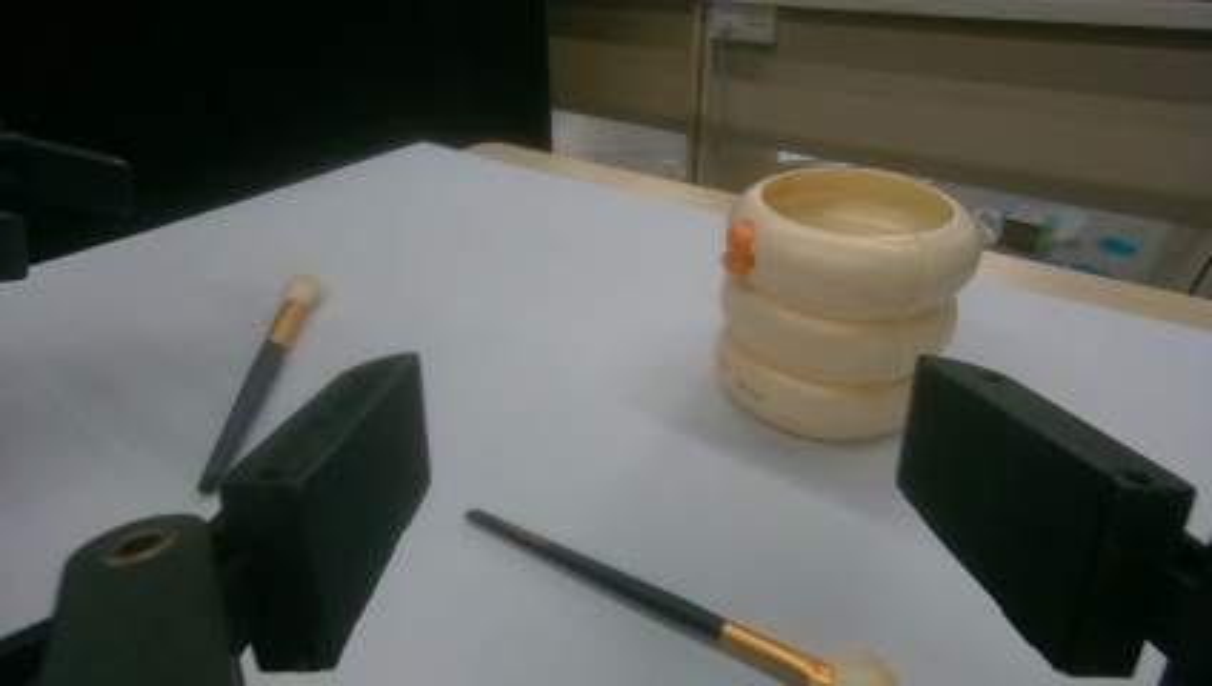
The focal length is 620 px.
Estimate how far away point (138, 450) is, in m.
0.286
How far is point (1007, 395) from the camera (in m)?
0.081
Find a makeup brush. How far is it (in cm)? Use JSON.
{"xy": [653, 595], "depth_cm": 21.4}
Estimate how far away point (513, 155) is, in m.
0.688
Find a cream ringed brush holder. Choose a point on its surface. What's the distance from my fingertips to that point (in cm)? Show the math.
Where the fingertips would meet: at (654, 379), depth ~ 11.2 cm
Cream ringed brush holder: at (853, 255), depth ~ 22.5 cm
Forward = object depth - fingertip depth = 22.5 - 11.2 = 11.3 cm
Right of the fingertips ~ 8.1 cm
Down from the fingertips ~ -3.8 cm
Total distance = sqrt(forward**2 + right**2 + down**2) = sqrt(11.3**2 + 8.1**2 + (-3.8)**2) = 14.4 cm
